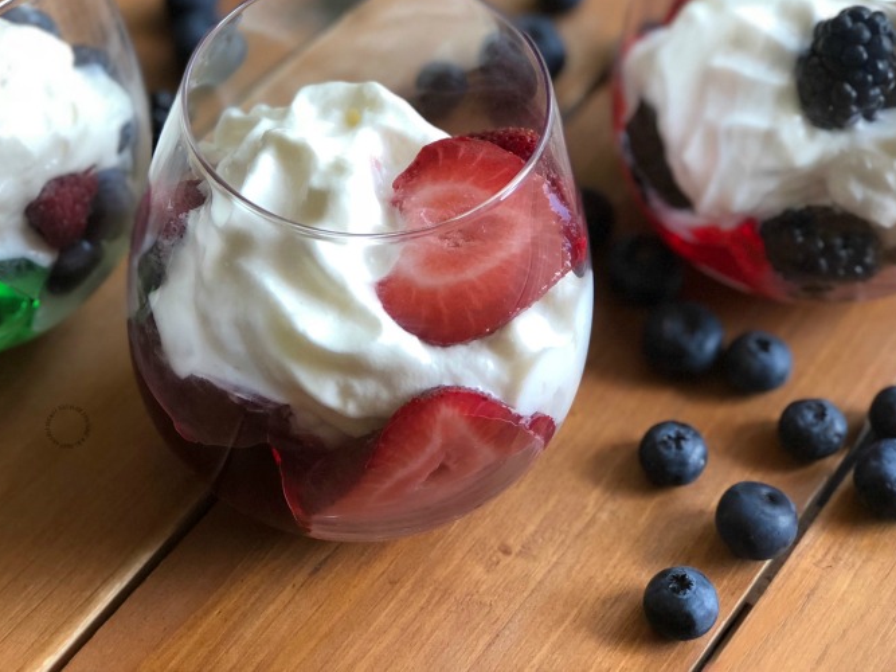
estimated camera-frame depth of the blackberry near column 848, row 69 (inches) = 17.4
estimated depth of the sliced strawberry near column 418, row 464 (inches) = 15.7
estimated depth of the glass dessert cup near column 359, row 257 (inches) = 15.4
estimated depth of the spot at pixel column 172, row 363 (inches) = 16.2
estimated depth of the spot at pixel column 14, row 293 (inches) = 17.7
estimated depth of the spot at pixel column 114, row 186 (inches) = 18.0
